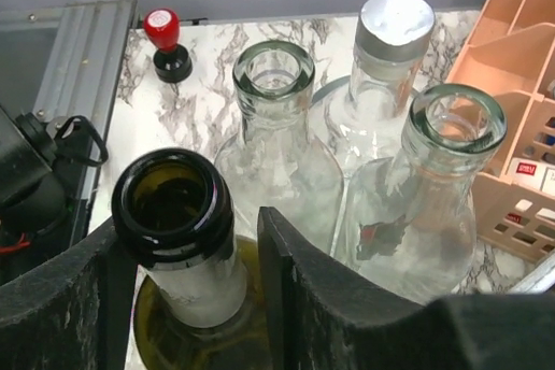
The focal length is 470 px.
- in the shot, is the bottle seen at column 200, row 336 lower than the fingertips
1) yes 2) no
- 1
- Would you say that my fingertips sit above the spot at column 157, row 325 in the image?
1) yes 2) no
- 1
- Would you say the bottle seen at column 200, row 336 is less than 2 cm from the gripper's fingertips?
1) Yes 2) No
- 2
